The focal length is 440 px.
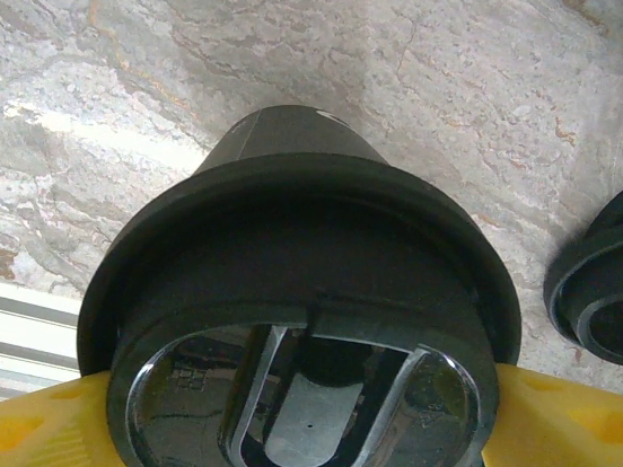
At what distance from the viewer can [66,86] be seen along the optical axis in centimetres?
16.3

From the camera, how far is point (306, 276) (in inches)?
2.49

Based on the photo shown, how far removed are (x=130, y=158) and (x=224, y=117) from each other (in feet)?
0.141

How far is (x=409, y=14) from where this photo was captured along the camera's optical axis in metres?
0.159

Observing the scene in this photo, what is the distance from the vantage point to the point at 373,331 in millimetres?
63

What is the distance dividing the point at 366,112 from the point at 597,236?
11.7cm

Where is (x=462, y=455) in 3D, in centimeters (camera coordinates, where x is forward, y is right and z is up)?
(8.4, 2.8, -4.2)

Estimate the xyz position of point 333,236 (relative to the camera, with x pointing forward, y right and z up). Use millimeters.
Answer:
(70, 3, 0)

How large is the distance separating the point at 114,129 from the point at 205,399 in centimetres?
13.4

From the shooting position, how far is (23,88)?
0.162 meters

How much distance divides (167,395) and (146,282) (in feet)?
0.063

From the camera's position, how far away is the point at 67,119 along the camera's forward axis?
16.8cm

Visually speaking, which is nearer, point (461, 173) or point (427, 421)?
point (427, 421)

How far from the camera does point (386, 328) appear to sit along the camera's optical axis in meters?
0.063

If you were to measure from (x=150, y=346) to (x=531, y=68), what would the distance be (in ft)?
0.566

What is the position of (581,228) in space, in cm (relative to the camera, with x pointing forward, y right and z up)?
(20.8, 12.7, 0.2)

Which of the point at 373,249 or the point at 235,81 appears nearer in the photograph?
the point at 373,249

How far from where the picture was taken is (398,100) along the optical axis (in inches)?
6.85

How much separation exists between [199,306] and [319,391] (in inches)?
1.02

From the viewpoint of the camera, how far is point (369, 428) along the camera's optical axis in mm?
79

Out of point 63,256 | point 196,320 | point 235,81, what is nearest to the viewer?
point 196,320

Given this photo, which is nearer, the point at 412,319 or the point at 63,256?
the point at 412,319

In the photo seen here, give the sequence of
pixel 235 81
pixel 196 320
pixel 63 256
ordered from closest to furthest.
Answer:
pixel 196 320 → pixel 235 81 → pixel 63 256
